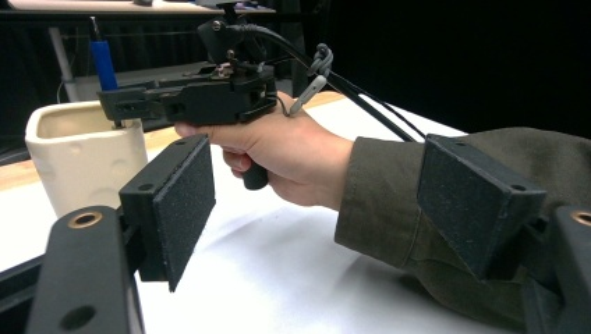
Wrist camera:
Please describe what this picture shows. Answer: A person's hand operates a black handheld gripper device near a pale container on a white tabletop, with the dark jaws of another gripper visible in the foreground.
Using depth, how far is the pen at <105, 64> from the point at <346, 52>? No need to be exact. Spell it out. Answer: One thousand two hundred sixty-eight millimetres.
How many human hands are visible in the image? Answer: There is one human hand visible.
depth from camera for the cup at <80, 157>
No need to be exact. Spell it out. Answer: Two hundred forty-five millimetres.
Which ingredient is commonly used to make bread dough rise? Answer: Yeast
Which one is less deep in the scene, the pen at <105, 64> or the point at <548, 68>? Answer: The pen at <105, 64>.
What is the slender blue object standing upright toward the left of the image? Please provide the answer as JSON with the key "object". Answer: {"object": "pen"}
